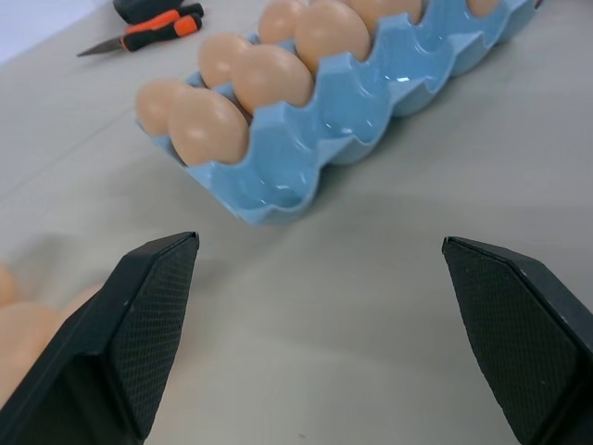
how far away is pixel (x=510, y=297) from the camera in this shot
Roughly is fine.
72 millimeters
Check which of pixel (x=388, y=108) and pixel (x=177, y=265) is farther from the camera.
Pixel (x=388, y=108)
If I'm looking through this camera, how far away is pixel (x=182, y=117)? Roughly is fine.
173 millimeters
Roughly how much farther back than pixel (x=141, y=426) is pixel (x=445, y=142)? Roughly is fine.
113 millimeters
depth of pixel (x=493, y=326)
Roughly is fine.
77 millimeters
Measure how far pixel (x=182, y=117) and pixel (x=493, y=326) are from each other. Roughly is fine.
154 millimeters
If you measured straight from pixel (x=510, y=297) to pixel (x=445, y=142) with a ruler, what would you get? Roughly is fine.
124 millimeters
